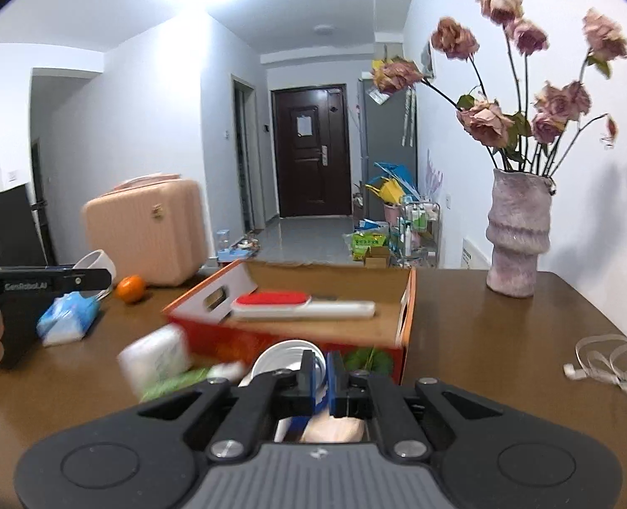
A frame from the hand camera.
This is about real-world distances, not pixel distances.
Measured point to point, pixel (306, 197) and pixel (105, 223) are 440.6 cm apart.
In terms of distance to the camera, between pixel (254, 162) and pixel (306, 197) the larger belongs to pixel (306, 197).
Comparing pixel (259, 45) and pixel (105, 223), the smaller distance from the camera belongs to pixel (105, 223).
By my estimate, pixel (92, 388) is 33.0 cm from the camera.
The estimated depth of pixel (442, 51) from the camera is 37.8 cm.
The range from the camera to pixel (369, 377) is 10.1 cm.
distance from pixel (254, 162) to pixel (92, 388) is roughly 406.1 cm
